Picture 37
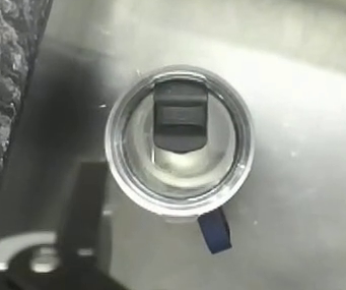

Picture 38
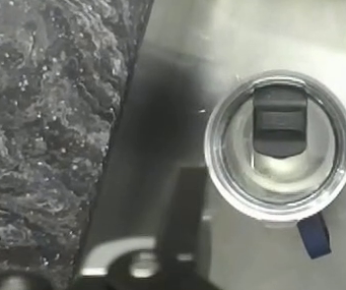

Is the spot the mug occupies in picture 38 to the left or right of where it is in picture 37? Right.
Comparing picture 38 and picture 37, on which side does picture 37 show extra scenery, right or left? Right.
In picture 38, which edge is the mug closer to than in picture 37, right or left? Right.
